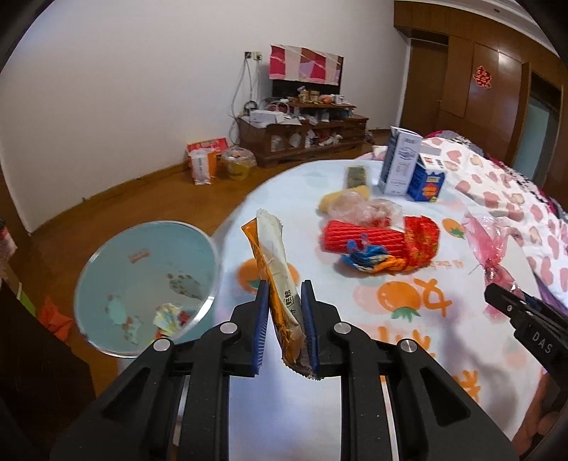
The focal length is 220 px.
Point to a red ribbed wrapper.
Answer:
(359, 238)

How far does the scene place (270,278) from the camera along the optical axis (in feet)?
0.38

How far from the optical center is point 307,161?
2.01 meters

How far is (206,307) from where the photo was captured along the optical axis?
207mm

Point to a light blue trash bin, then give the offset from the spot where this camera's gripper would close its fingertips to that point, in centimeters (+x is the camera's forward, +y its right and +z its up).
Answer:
(117, 255), offset (15.2, -27.3, -0.2)

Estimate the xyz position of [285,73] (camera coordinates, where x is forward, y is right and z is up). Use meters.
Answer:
(1.663, 0.015, 1.502)

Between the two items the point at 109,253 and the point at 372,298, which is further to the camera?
the point at 109,253

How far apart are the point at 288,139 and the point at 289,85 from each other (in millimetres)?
595

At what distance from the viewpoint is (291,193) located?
14.31 inches

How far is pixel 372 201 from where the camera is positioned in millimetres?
291

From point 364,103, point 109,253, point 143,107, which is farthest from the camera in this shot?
point 364,103

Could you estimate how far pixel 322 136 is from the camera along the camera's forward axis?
2.08 m

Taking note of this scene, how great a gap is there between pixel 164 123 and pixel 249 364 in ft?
6.55

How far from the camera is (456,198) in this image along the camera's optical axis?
400mm

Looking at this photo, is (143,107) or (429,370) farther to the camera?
(143,107)

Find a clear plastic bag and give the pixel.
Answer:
(373,209)

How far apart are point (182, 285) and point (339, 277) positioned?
1.013ft

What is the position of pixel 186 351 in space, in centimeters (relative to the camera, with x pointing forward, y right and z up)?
(6.7, -3.6, -4.4)

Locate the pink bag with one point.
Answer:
[485, 238]

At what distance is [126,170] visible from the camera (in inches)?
58.87

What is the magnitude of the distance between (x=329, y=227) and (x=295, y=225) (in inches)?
2.03
